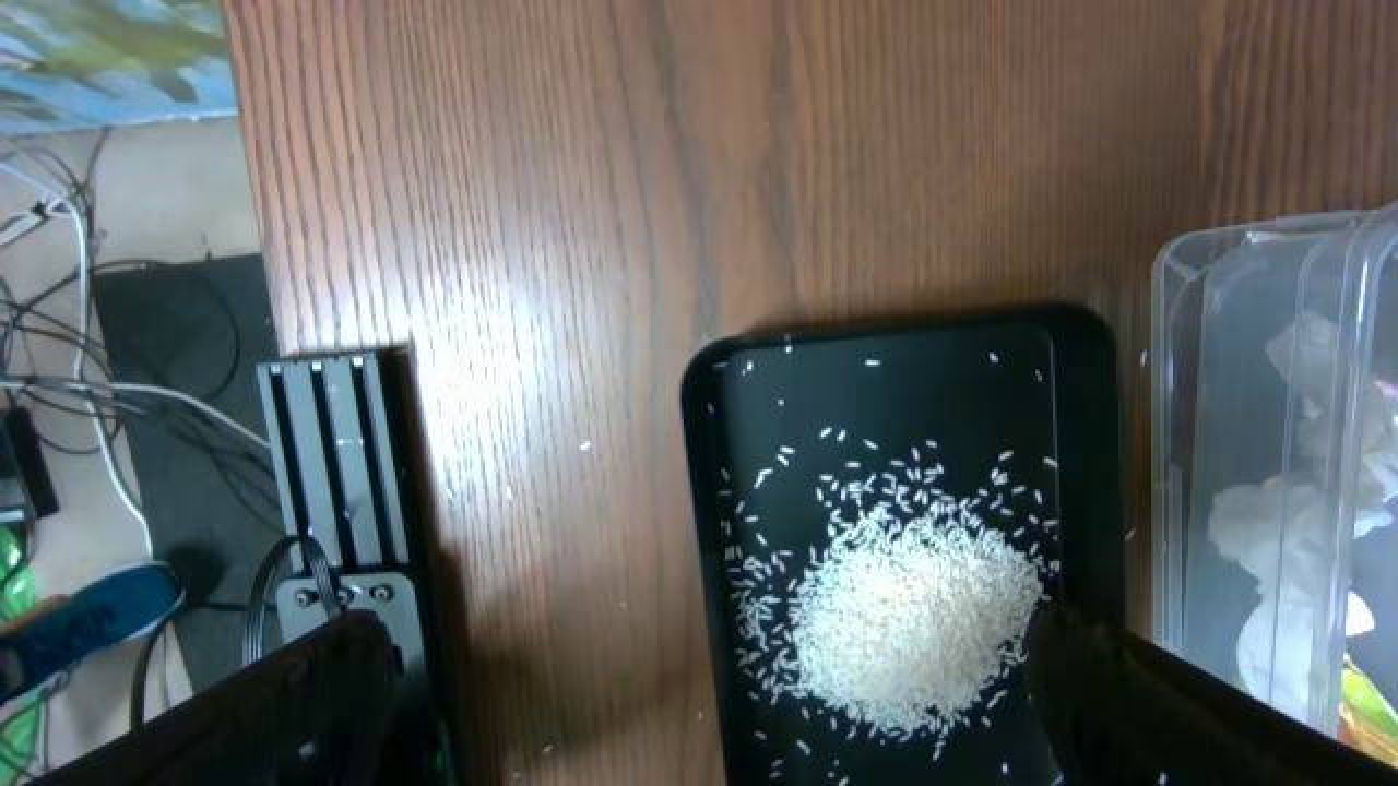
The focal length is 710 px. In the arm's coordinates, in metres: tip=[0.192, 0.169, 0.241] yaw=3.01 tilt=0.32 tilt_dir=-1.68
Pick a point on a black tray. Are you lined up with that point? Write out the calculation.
Black tray: at (1027, 402)
Where the gripper would land: (704, 392)
Error right in the image ~ 0.157 m
Error up in the image ~ -0.004 m
Image right, in the arm's axes = (cos(yaw), sin(yaw)) = (cos(3.01), sin(3.01)) = (-0.991, 0.131)
Image up, in the arm's axes = (-sin(yaw), cos(yaw)) = (-0.131, -0.991)
Move = error right * image right + error up * image up = 0.157 * (-0.991, 0.131) + (-0.004) * (-0.131, -0.991) = (-0.155, 0.025) m
Goal = tip + move = (0.192, 0.169) + (-0.155, 0.025) = (0.037, 0.194) m
Distance to move = sqrt((-0.155)**2 + 0.025**2) = 0.157 m
Lined up (within 0.02 m)? 0.157 >= 0.02, so no
